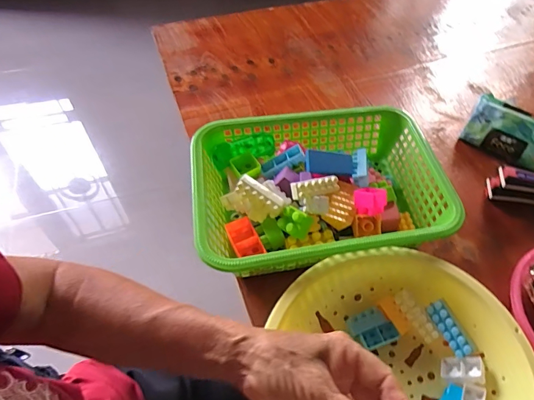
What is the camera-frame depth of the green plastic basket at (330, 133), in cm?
50.7
